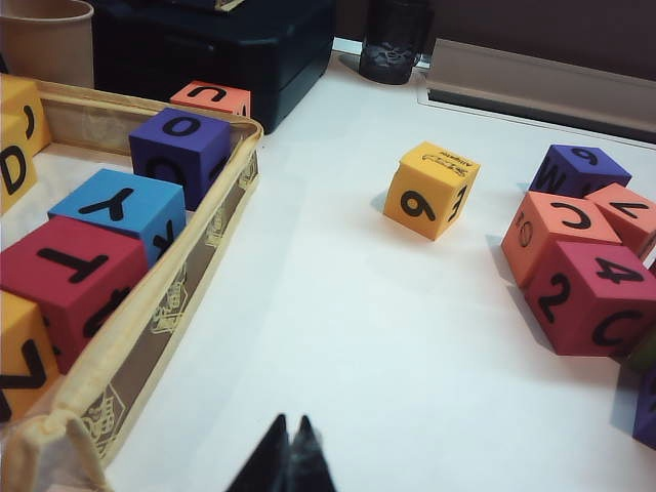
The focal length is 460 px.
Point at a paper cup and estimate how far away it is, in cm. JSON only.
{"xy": [46, 43], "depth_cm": 35.0}
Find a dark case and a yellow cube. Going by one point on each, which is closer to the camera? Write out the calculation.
Dark case: at (268, 48), depth: about 40.3 cm
Yellow cube: at (434, 178), depth: about 33.6 cm
Compare the depths: 33.6 < 40.3
Closer: yellow cube
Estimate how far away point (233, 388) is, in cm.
23.2
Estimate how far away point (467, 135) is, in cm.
53.5
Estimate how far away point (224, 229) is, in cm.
31.9
